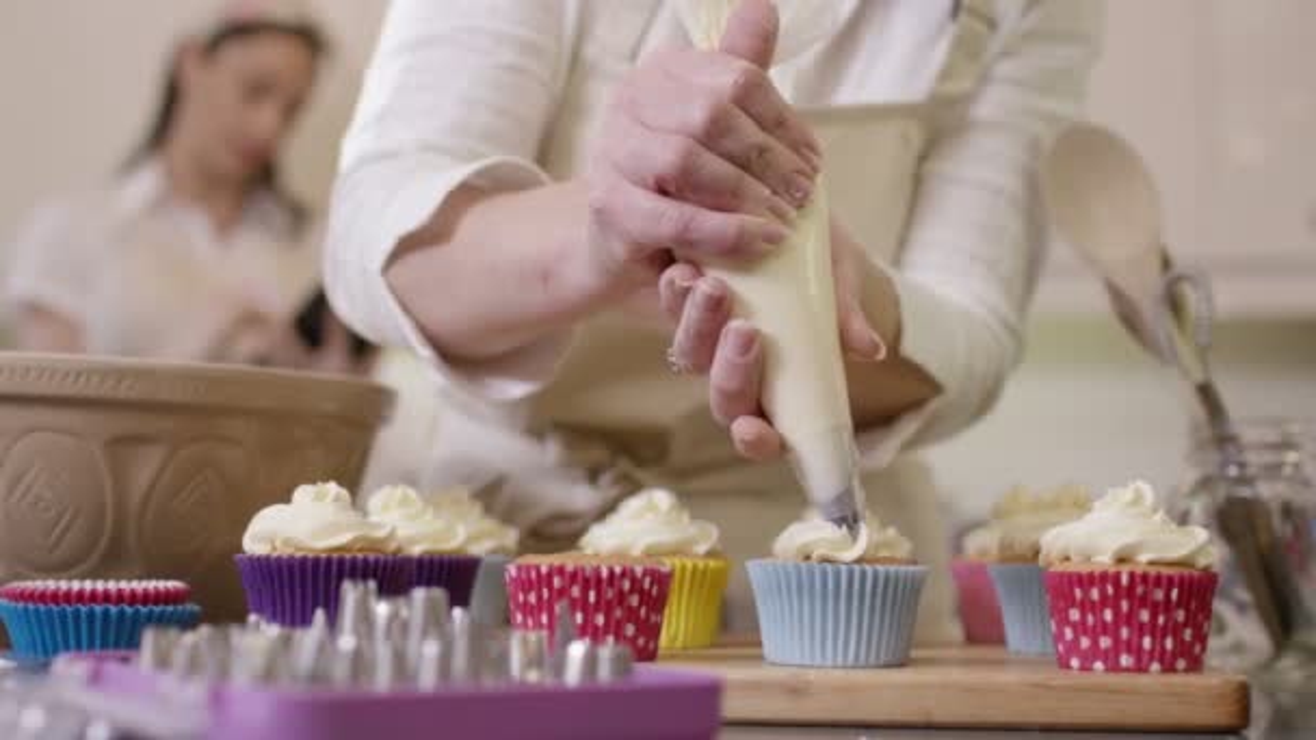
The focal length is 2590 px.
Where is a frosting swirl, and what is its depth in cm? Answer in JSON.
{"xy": [1128, 535], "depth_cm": 107.3}
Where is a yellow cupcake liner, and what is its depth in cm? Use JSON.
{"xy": [693, 602], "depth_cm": 112.2}
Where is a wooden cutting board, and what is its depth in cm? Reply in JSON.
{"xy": [970, 695], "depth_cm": 96.3}
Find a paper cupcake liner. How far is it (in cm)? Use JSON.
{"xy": [836, 613], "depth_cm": 105.9}
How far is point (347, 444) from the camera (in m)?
1.117
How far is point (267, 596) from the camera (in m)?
1.041
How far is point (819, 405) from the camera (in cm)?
93.3
